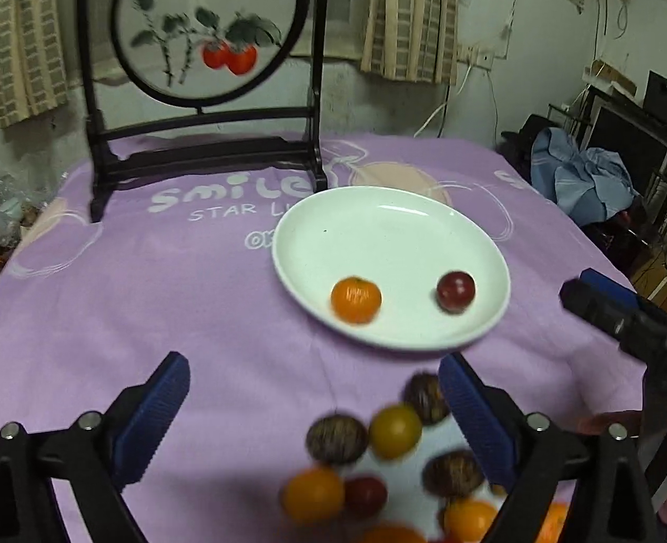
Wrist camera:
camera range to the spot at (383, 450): 184 mm
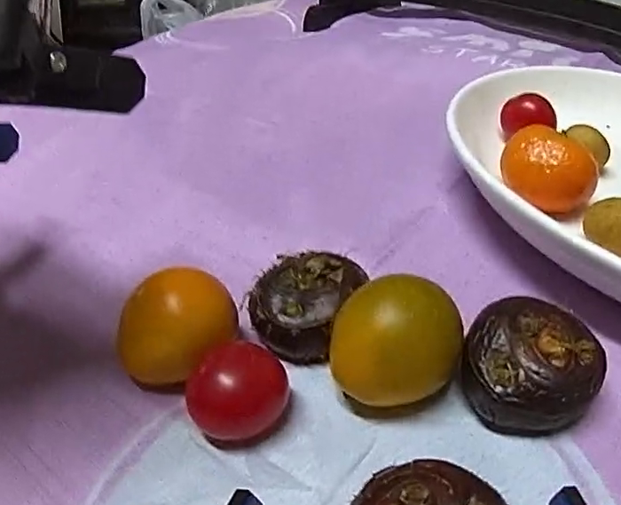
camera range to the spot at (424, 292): 149 mm
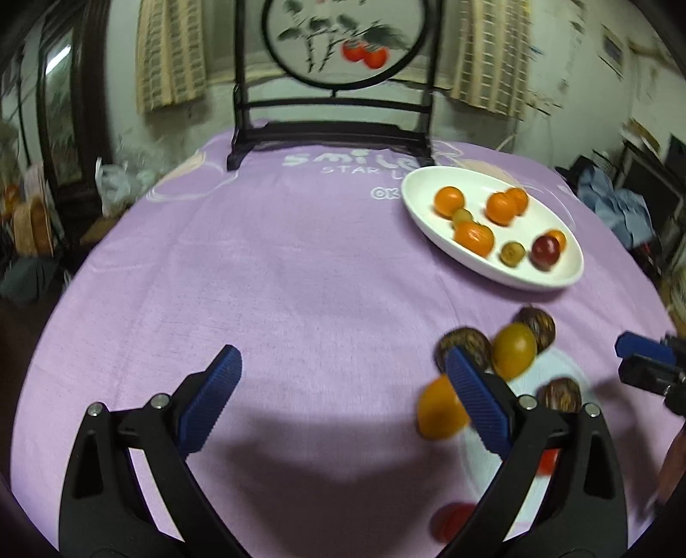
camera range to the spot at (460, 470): 112 mm
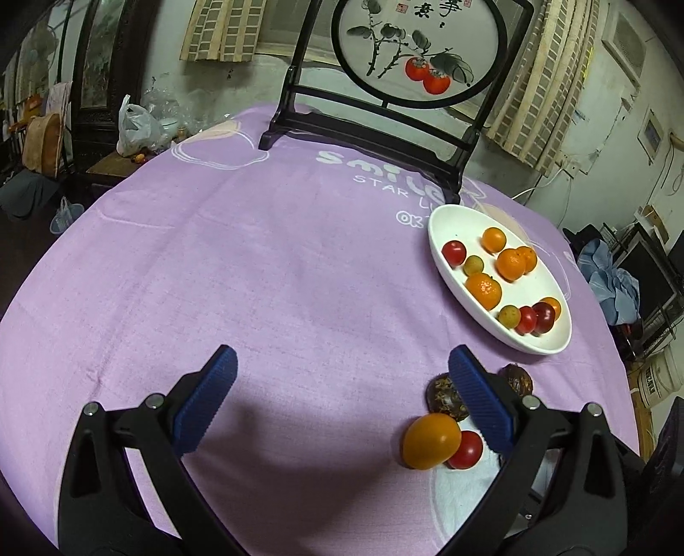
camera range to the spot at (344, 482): 119 mm
